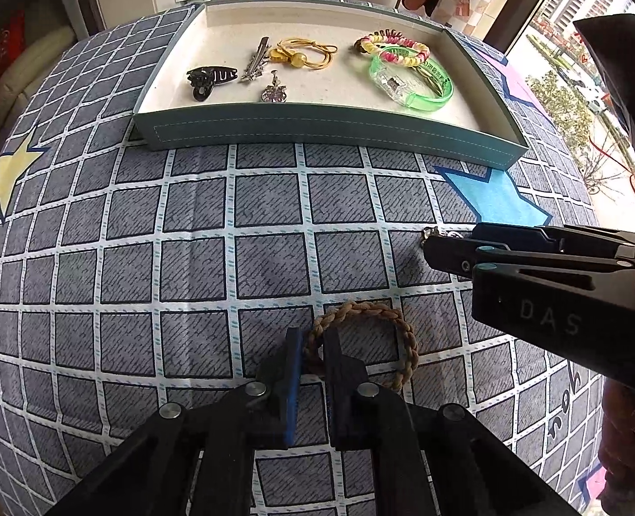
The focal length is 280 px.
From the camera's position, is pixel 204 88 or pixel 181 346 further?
pixel 204 88

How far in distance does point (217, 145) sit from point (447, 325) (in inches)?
7.16

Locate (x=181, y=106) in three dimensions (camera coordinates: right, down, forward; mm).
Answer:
(-103, -117, 169)

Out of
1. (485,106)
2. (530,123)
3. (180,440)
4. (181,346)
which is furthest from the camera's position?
(530,123)

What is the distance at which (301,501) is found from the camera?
103 mm

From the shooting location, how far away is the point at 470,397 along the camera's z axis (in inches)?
5.22

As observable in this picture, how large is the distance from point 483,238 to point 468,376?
8.6cm

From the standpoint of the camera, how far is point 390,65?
0.213m

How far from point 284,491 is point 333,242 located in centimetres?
14.0

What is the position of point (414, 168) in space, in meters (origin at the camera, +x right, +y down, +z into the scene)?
(0.068, -0.063, 0.178)

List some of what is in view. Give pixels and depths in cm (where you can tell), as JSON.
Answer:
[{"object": "grey grid-pattern cloth", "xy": [203, 210], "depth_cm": 14.6}, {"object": "braided brown bracelet", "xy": [400, 322]}, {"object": "shallow teal tray", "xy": [310, 127], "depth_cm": 15.6}, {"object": "multicoloured spiral hair tie", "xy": [393, 47]}, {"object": "clear green bangle", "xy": [417, 87]}, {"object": "silver hair clip", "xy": [257, 60], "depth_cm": 18.2}]

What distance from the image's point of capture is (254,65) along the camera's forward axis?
0.593ft

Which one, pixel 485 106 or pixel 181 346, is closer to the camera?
pixel 181 346

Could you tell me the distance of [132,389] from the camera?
110 mm

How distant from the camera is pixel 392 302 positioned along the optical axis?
14.5cm

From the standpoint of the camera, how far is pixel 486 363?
14.0 centimetres

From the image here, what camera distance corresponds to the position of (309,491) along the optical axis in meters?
0.105

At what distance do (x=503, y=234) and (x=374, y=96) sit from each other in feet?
0.473
